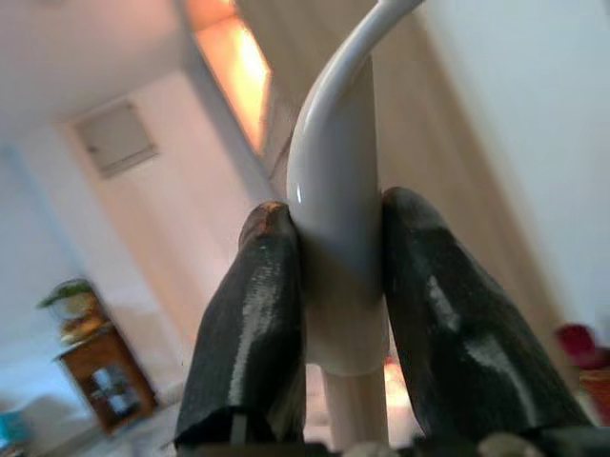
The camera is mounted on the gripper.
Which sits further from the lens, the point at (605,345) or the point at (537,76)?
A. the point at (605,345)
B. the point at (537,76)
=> A.
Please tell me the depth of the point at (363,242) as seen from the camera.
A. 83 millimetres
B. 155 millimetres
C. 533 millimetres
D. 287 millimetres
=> A.
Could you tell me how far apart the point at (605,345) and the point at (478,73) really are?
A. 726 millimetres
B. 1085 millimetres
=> A.
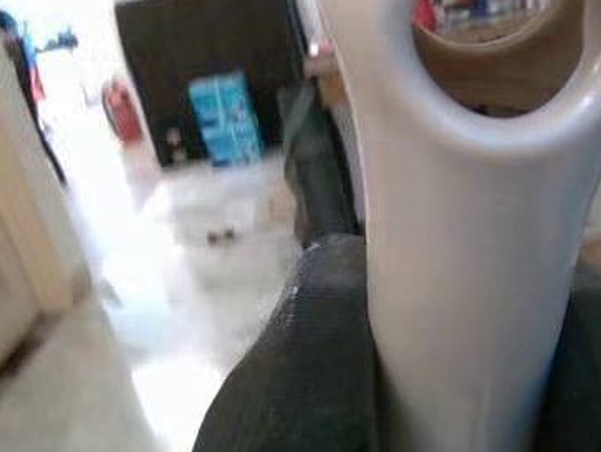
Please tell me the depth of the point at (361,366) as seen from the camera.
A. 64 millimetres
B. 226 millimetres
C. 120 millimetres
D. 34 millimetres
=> A.
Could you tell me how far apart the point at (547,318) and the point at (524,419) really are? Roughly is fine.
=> 14 millimetres
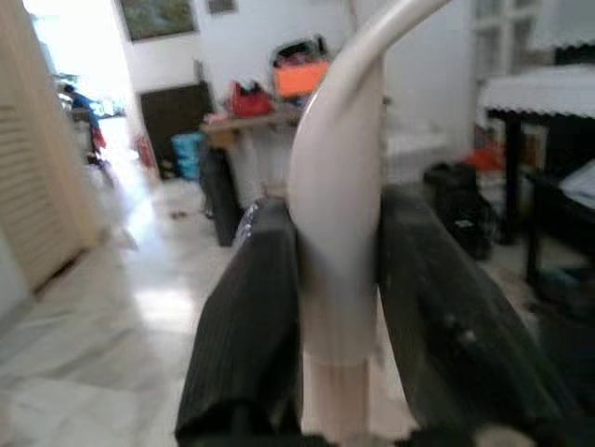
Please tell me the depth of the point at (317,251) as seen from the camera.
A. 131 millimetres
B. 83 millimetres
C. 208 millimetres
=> B.
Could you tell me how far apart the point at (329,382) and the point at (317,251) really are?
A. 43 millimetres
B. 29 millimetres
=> A.
